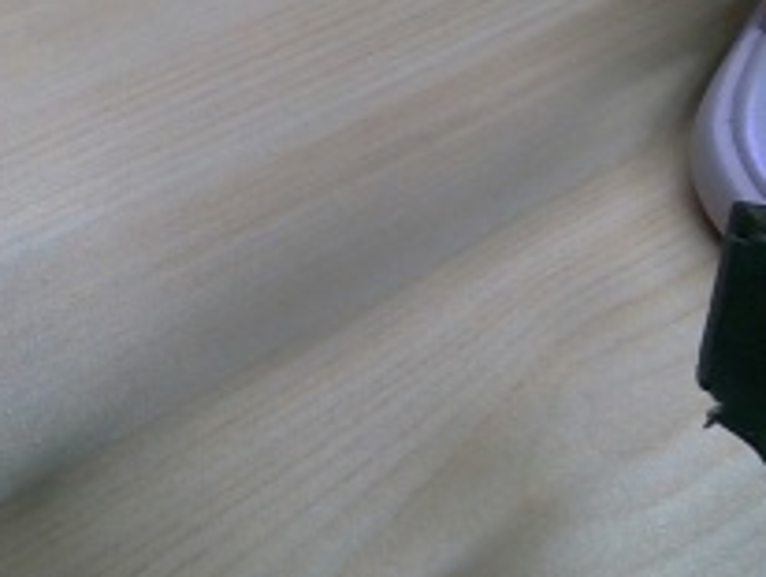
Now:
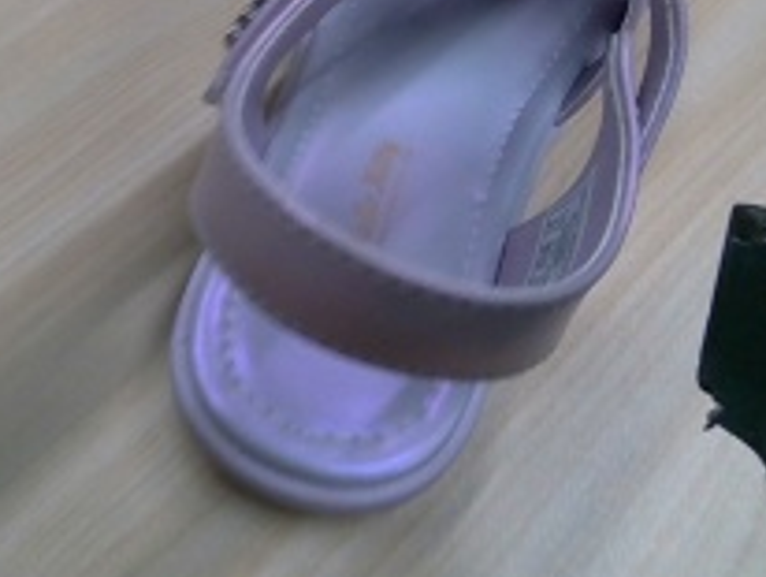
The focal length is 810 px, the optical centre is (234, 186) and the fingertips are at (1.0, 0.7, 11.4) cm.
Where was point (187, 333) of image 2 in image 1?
[734, 114]
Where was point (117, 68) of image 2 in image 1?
out of view
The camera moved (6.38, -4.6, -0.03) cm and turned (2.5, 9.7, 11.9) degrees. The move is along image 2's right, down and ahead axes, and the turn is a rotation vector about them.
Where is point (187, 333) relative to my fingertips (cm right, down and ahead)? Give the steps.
Match in image 1: (734, 114)
Lens distortion: small
Corrected for the turn = (734, 114) rotated by (-2.5, -9.7, -11.9) degrees = (541, 74)
Parallax in x = 541 - 187 = 354 px
Pixels from centre = 541 - 234 = 307 px
Depth = (focal length * move right - pixels from centre * move ahead) / parallax = (810 * 6.38 - 307 * (-0.03)) / 354 = (5167.8 - (-9.21)) / 354 = 5177.01 / 354 = 14.6 cm
Right of the camera = (x - centre x) * depth / focal length = (187 - 234) * 14.6 / 810 = -0.8 cm
Down from the camera = (y - centre y) * depth / focal length = (333 - 186) * 14.6 / 810 = 2.6 cm
From the fingertips = (right, down, depth) - fingertips = (-0.8, 2.6, 14.6) - (1.0, 0.7, 11.4) = (-1.8, 1.9, 3.2) cm
Between the fingers? no
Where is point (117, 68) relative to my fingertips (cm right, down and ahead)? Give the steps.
Match in image 1: out of view, so can't triangulate
Depth by eye ≈ 19.2 cm
Right of the camera = (x - centre x) * depth / focal length = (117 - 234) * 19.2 / 810 = -2.8 cm
Down from the camera = (y - centre y) * depth / focal length = (68 - 186) * 19.2 / 810 = -2.8 cm
From the fingertips = (right, down, depth) - fingertips = (-2.8, -2.8, 19.2) - (1.0, 0.7, 11.4) = (-3.8, -3.5, 7.8) cm
Between the fingers? no
